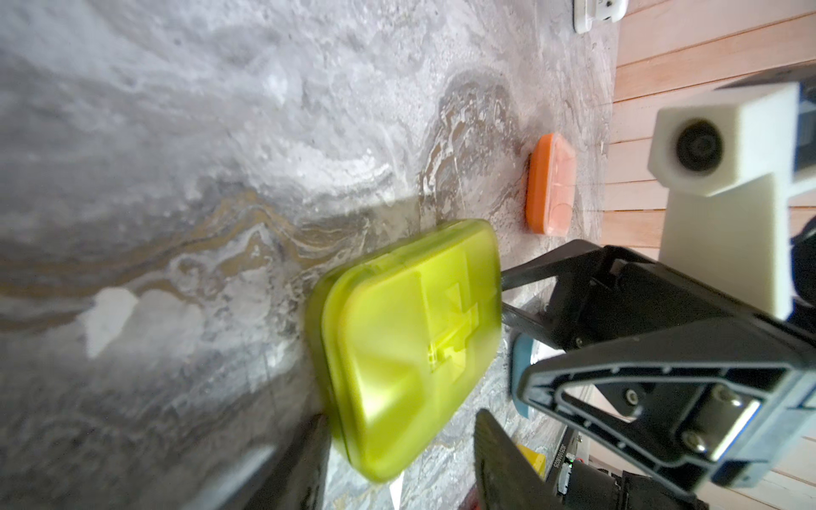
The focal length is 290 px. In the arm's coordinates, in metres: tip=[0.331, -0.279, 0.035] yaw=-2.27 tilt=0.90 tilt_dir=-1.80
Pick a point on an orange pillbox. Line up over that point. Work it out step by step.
Orange pillbox: pixel (551, 183)
Where the gripper would land: (401, 422)
Error right in the image ≈ 0.156 m
Error up in the image ≈ 0.089 m
Image right, in the arm's axes = (cos(yaw), sin(yaw)) = (cos(-2.27), sin(-2.27)) = (-0.644, -0.765)
Image up, in the arm's axes = (-sin(yaw), cos(yaw)) = (0.765, -0.644)
Move = error right × image right + error up × image up = 0.156 × (-0.644, -0.765) + 0.089 × (0.765, -0.644) = (-0.032, -0.177) m
New position = tip + move = (0.331, -0.279) + (-0.032, -0.177) = (0.299, -0.456) m
Length of the move = √((-0.032)² + (-0.177)²) = 0.180 m
Lined up before moving (within 0.02 m)? 0.180 ≥ 0.02, so no
